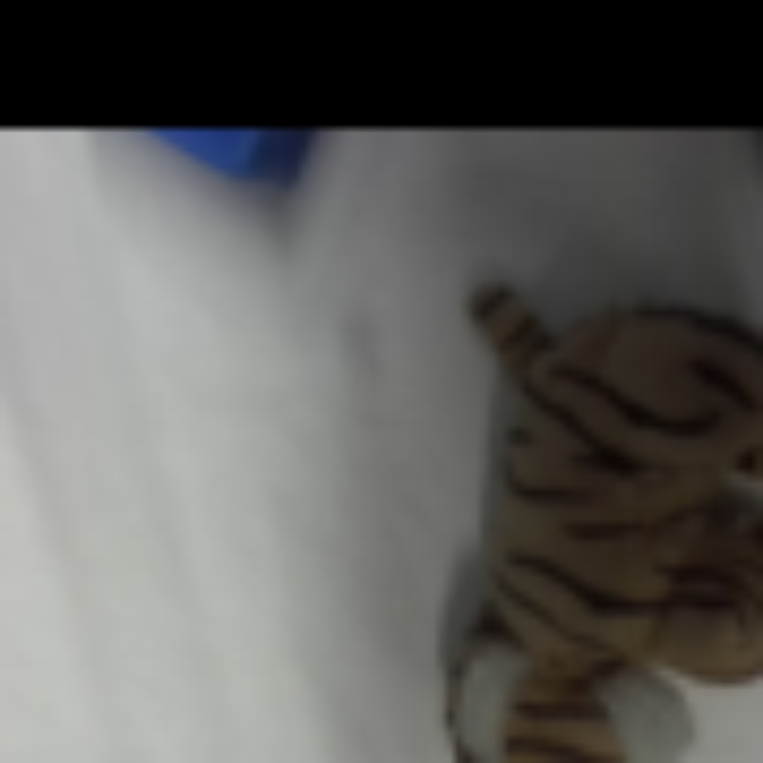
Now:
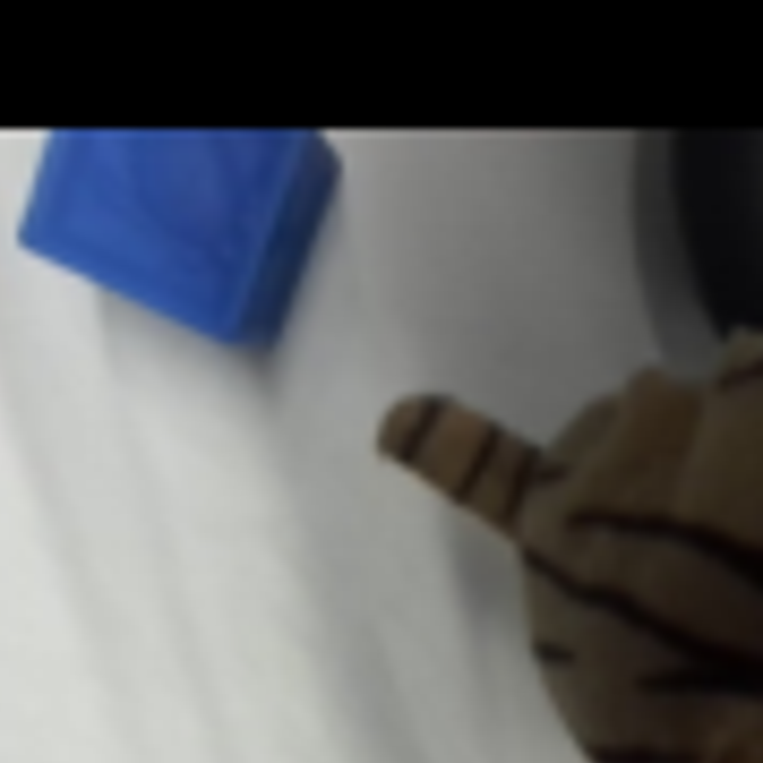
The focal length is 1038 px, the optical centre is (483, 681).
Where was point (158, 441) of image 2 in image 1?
[156, 305]
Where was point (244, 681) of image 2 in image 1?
[249, 586]
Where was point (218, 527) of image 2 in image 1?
[224, 409]
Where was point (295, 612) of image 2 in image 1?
[309, 512]
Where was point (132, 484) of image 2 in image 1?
[126, 355]
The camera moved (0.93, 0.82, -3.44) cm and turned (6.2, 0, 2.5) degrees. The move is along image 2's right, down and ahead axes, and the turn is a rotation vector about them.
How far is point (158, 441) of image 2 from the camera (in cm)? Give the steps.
In image 1: (156, 305)
Lens distortion: small
Corrected for the turn = (156, 305) rotated by (-6.2, 0, -2.5) degrees = (153, 442)
Disparity in x = 153 - 158 = -5 px, too small to triangulate
Estimated depth ≈ 31.3 cm
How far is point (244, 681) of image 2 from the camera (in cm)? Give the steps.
In image 1: (249, 586)
Lens distortion: small
Corrected for the turn = (249, 586) rotated by (-6.2, 0, -2.5) degrees = (248, 709)
Disparity in y = 709 - 681 = 28 px
Pixels from centre = 709 - 681 = 28 px
Depth = (focal length · move down - pixels from centre · move ahead) / disparity = (1038 · 0.82 - 28 · (-3.44)) / 28 = (851.16 - (-96.32)) / 28 = 947.48 / 28 = 33.8 cm
